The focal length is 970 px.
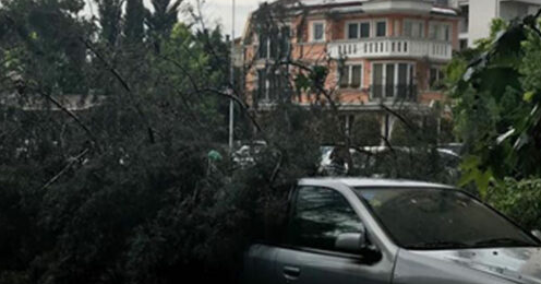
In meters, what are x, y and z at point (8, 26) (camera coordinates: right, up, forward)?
(-2.65, 1.17, 9.68)

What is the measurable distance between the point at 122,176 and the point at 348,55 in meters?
6.23

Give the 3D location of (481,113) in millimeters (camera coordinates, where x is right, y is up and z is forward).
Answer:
(1734, 235, 8153)

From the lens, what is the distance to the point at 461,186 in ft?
16.8

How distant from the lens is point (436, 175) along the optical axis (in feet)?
32.5

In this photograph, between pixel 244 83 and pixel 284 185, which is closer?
pixel 284 185

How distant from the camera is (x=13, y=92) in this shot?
910cm

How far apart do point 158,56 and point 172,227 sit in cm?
264

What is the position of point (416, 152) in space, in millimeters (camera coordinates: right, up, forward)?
(1485, -110, 10066)

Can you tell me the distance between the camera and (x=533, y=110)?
15.2 ft

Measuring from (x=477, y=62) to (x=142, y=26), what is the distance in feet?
30.3

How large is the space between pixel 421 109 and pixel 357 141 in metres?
1.16

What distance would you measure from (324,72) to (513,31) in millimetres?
6136

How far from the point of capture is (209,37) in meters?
10.8

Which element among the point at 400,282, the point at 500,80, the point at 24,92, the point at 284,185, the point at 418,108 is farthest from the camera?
the point at 418,108

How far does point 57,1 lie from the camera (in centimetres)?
1016

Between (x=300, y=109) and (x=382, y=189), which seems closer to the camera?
(x=382, y=189)

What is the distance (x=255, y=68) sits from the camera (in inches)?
423

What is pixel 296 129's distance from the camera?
9161mm

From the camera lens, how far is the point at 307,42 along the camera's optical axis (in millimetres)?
12550

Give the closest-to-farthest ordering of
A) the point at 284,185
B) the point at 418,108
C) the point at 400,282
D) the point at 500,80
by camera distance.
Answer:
the point at 500,80
the point at 400,282
the point at 284,185
the point at 418,108

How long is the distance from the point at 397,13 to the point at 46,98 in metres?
65.3

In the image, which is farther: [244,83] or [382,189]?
[244,83]
